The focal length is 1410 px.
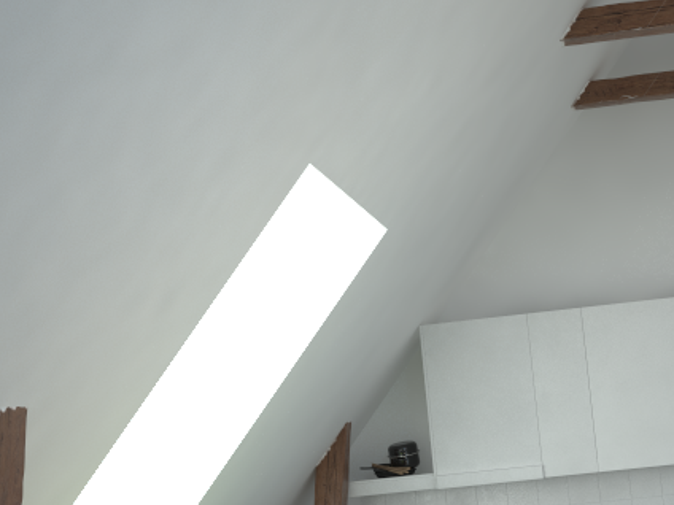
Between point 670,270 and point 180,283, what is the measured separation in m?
4.57

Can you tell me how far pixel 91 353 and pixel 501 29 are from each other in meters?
2.39

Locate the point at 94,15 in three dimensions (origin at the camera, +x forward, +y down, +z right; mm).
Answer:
(2796, -452, -458)

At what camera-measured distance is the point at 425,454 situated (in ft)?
26.8

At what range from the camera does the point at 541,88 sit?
22.4ft

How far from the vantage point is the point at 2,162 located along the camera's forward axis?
9.30ft

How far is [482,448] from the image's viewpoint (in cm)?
764

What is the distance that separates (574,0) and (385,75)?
2023 mm

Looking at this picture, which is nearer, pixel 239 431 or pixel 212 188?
pixel 212 188

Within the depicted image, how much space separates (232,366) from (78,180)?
2.82m

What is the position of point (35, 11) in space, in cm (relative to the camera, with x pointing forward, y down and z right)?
(261, -43, -53)

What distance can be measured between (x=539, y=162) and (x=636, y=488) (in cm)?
195

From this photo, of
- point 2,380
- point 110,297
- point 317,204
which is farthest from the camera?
point 317,204

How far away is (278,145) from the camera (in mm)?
4114

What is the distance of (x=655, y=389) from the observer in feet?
24.6

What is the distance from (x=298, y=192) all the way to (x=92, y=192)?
1.71 meters

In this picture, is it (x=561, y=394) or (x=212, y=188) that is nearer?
(x=212, y=188)

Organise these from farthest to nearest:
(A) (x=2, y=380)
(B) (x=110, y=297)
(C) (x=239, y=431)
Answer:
(C) (x=239, y=431) → (B) (x=110, y=297) → (A) (x=2, y=380)

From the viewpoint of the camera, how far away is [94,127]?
10.1 ft

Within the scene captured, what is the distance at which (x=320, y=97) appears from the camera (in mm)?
4174

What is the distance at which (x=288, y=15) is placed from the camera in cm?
361

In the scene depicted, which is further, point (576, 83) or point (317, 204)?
point (576, 83)

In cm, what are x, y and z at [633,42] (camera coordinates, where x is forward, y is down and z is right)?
(822, -124, 174)
